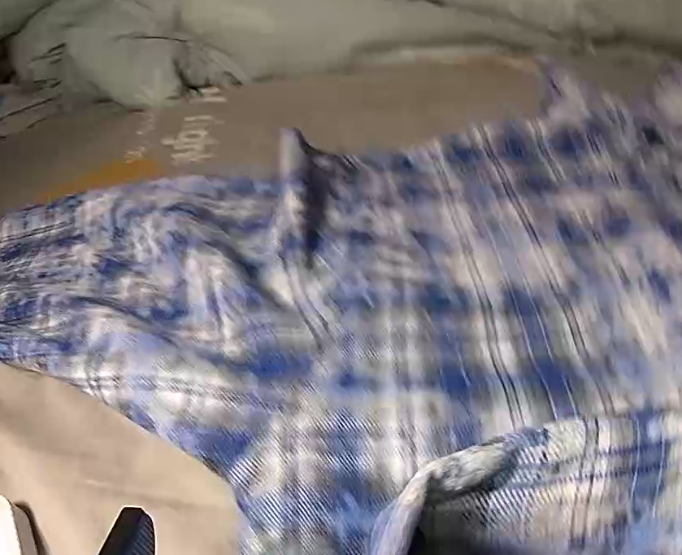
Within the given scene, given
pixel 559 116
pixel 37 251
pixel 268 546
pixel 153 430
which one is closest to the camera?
pixel 268 546

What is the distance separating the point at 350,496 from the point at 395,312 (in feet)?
0.277

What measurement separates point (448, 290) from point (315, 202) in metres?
0.107

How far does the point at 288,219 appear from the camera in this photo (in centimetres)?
28.1

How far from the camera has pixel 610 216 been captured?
26.4 cm

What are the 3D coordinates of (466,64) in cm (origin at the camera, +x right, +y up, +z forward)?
(14.1, 23.5, 49.9)

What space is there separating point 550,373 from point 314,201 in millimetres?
169

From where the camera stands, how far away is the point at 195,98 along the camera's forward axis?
0.500 metres

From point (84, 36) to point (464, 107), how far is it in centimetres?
45.3

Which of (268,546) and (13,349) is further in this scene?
(13,349)

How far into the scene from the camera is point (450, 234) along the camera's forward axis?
0.850 feet

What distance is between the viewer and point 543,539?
128 mm

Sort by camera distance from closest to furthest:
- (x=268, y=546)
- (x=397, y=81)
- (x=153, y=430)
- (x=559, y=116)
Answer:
(x=268, y=546), (x=153, y=430), (x=559, y=116), (x=397, y=81)

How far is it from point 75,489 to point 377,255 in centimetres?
17.3

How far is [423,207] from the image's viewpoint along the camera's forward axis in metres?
0.284

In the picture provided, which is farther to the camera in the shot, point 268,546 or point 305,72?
point 305,72

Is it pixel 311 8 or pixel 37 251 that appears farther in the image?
pixel 311 8

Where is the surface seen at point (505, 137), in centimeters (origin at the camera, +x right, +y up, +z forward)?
(12.4, 10.9, 35.3)

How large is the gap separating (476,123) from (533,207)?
14.2 cm

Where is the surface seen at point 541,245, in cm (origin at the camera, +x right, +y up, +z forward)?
(10.5, 2.1, 24.7)

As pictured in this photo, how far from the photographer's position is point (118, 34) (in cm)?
51.2

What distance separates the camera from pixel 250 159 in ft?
1.203

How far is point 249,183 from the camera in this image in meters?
0.330
